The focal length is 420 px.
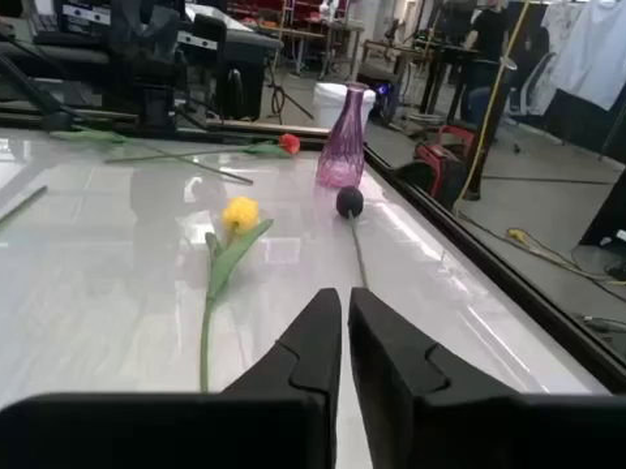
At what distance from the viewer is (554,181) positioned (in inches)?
153.41

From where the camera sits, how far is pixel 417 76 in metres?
4.755

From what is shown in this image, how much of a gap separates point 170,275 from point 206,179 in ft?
0.756

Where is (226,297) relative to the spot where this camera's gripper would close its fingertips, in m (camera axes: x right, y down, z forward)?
(-0.082, 0.034, 0.243)

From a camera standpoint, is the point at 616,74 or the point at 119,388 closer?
the point at 119,388

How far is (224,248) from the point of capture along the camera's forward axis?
42.1cm

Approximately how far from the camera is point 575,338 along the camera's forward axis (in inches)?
14.48

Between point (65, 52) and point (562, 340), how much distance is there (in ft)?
3.619

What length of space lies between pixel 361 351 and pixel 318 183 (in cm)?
55.6

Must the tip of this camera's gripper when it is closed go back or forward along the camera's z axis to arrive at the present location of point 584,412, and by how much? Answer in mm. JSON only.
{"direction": "back", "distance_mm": 75}

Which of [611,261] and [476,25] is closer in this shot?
[611,261]

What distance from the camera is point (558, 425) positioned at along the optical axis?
0.112 feet

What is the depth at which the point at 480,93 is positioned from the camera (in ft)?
13.248

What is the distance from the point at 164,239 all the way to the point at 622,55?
18.050 ft

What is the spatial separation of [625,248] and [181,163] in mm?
3114

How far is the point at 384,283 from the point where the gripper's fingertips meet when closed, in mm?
313

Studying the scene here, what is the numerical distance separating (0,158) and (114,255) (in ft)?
0.914

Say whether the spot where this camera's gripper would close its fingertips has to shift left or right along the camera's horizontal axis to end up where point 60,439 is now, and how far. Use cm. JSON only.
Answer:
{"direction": "left", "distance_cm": 3.0}

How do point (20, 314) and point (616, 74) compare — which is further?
point (616, 74)

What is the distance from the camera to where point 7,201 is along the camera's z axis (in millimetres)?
430

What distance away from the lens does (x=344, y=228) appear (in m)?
0.506

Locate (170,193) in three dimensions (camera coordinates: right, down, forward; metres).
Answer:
(-0.175, -0.050, 0.512)

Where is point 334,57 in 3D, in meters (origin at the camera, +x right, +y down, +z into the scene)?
(0.257, -2.121, 5.044)

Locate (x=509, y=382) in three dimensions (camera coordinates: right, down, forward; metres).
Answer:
(0.149, 0.113, 0.319)

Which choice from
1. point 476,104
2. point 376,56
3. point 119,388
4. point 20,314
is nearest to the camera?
point 119,388

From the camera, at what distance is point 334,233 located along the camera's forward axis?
1.612ft

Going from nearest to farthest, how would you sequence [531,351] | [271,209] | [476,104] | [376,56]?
[531,351], [271,209], [476,104], [376,56]
